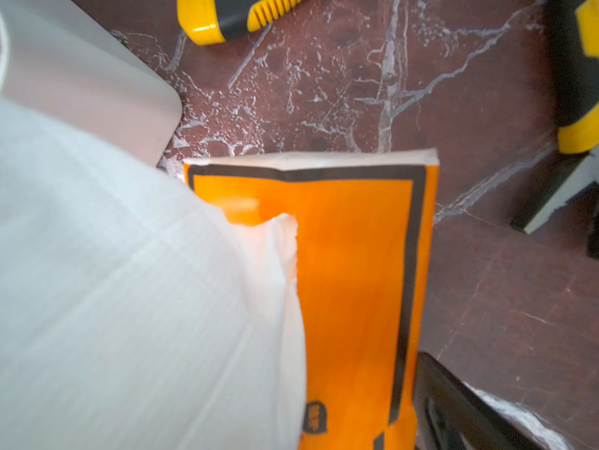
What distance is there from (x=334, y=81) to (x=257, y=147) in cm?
5.7

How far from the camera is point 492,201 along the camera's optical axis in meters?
0.144

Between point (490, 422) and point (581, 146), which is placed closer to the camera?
point (490, 422)

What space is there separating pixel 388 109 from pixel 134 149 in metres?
0.144

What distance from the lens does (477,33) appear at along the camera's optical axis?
0.130 m

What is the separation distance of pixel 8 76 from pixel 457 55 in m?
0.183

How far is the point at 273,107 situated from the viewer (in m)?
0.151

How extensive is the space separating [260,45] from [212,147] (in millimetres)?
63

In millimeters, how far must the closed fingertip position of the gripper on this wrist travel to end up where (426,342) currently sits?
110

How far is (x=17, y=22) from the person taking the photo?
0.068 meters

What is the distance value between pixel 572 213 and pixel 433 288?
7.7 centimetres

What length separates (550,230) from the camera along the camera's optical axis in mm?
142

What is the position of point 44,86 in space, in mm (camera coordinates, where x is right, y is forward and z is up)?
(-83, 77, 42)

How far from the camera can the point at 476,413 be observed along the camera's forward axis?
6.7cm

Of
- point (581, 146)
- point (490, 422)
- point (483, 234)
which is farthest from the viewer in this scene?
point (483, 234)

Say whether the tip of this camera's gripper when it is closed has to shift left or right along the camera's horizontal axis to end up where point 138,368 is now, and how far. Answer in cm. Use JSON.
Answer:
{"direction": "left", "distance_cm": 3.0}

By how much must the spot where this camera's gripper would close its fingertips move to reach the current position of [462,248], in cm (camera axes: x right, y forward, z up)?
(9.8, 5.5, 3.7)

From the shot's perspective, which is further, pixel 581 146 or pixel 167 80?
pixel 167 80

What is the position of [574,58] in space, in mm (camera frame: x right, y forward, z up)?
(119, 115, 68)

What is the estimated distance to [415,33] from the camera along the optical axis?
5.25 inches

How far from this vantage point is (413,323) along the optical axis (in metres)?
0.086

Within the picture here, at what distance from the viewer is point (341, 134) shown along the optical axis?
0.148 m

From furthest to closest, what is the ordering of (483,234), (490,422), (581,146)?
(483,234)
(581,146)
(490,422)

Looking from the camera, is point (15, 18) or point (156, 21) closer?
point (15, 18)

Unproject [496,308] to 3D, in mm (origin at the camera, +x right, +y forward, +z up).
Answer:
(115, 154, -45)

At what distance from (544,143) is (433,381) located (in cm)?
12.9

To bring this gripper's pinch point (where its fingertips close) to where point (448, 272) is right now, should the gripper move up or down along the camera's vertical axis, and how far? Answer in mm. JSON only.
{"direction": "up", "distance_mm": 23}
